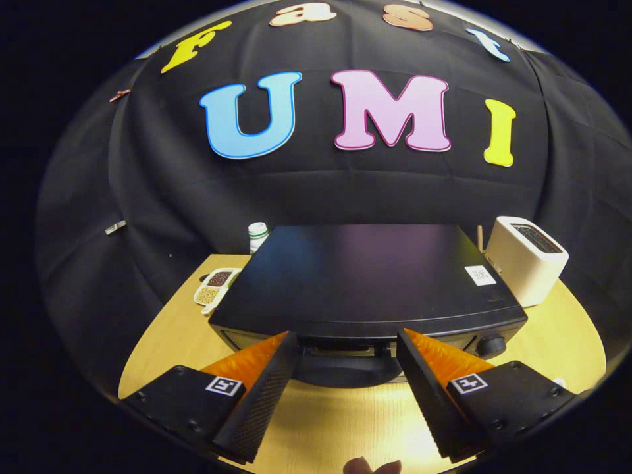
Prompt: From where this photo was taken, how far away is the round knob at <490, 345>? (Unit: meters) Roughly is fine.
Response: The depth is 0.13 meters.

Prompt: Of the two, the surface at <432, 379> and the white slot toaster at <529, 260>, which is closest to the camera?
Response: That would be the surface at <432, 379>.

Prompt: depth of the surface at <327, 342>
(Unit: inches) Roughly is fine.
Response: Its depth is about 6 inches.

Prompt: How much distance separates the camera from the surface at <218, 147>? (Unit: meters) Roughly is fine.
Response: I'd say 0.60 meters.

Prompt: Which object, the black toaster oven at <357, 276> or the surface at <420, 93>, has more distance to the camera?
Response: The surface at <420, 93> is further.

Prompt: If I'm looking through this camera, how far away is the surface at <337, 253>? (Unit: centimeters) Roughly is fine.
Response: 27 centimeters.

